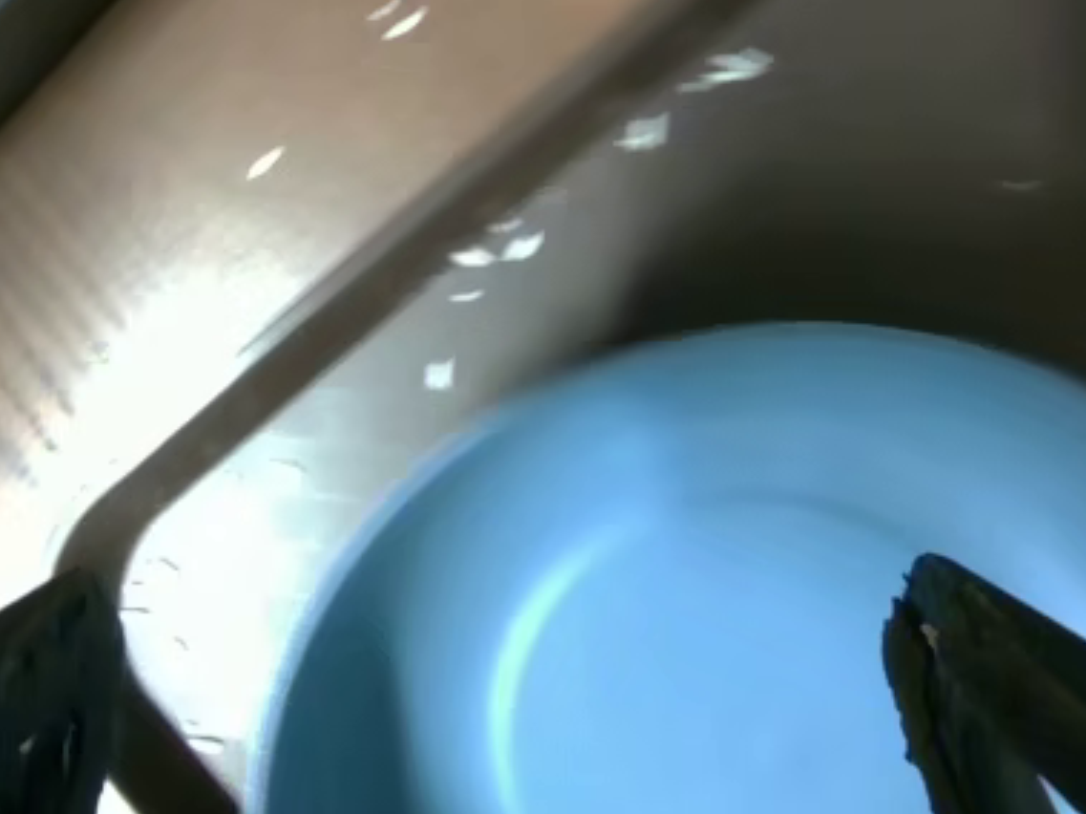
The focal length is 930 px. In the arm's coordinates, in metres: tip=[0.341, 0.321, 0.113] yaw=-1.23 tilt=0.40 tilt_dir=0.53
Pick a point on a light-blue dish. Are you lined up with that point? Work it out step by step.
Light-blue dish: pixel (585, 654)
Spot straight below the gripper: (533, 441)
Gap right in the image ≈ 0.012 m
Gap up in the image ≈ -0.051 m
Image right, in the arm's axes = (cos(yaw), sin(yaw)) = (cos(-1.23), sin(-1.23)) = (0.334, -0.942)
Image up, in the arm's axes = (-sin(yaw), cos(yaw)) = (0.942, 0.334)
Move = gap right · image right + gap up · image up = 0.012 · (0.334, -0.942) + (-0.051) · (0.942, 0.334) = (-0.044, -0.028) m
Target = tip + move = (0.341, 0.321) + (-0.044, -0.028) = (0.297, 0.293) m
Distance to move = √((-0.044)² + (-0.028)²) = 0.052 m
Lined up (within 0.02 m)? 0.052 ≥ 0.02, so no
